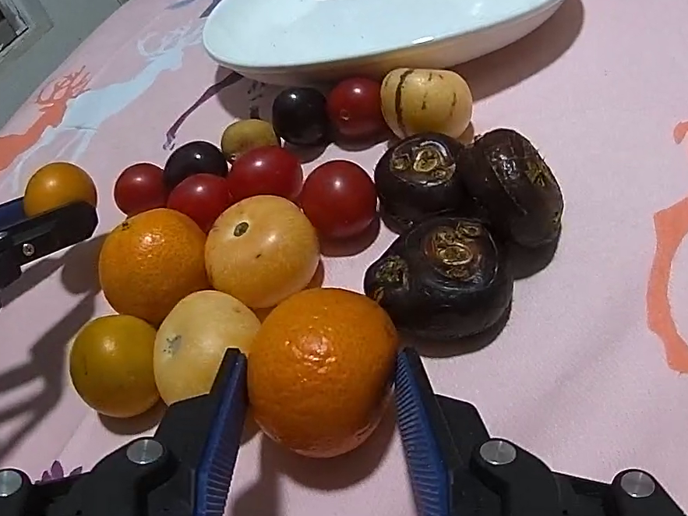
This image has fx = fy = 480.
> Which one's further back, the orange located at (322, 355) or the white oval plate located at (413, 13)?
The white oval plate.
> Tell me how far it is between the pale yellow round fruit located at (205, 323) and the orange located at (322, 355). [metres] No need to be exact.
~0.05 metres.
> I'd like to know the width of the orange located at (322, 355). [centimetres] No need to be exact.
~4 centimetres.
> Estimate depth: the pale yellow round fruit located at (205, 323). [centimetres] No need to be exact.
~14 centimetres.
